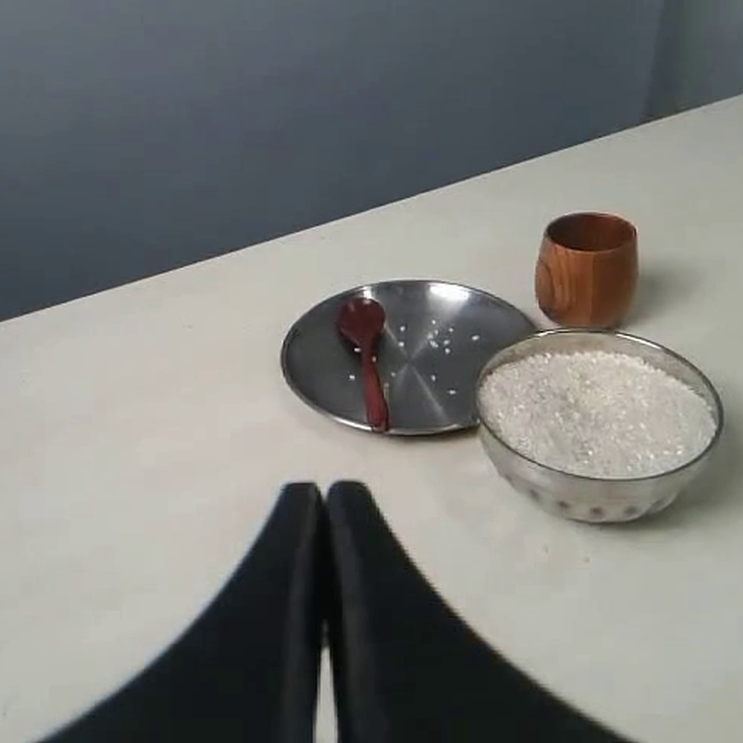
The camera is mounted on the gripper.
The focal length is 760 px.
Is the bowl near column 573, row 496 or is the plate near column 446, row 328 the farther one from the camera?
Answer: The plate
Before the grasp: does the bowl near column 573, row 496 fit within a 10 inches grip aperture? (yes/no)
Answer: Yes
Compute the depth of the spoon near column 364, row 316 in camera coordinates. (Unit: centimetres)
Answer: 63.6 centimetres
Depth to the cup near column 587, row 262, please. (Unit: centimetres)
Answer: 56.2 centimetres
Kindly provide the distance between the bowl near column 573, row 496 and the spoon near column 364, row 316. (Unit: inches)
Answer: 10.4 inches
